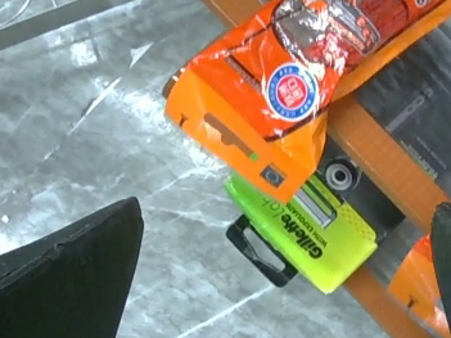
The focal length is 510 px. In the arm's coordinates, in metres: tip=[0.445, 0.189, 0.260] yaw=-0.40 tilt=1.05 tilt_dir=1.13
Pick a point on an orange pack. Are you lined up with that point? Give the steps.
Orange pack: pixel (329, 37)
Spot straight below the gripper: (274, 226)
Error right in the picture: about 0.022 m
Error up in the picture: about 0.077 m
Picture right, in the arm's axes = (cos(yaw), sin(yaw)) = (cos(-0.40), sin(-0.40)) = (0.921, -0.389)
Picture up, in the arm's axes = (-sin(yaw), cos(yaw)) = (0.389, 0.921)
Move = error right * picture right + error up * picture up = 0.022 * (0.921, -0.389) + 0.077 * (0.389, 0.921) = (0.050, 0.062) m
Target = tip + move = (0.445, 0.189) + (0.050, 0.062) = (0.495, 0.251) m
Length of the move = sqrt(0.050^2 + 0.062^2) = 0.080 m
Lined up (within 0.02 m)? 0.080 >= 0.02, so no
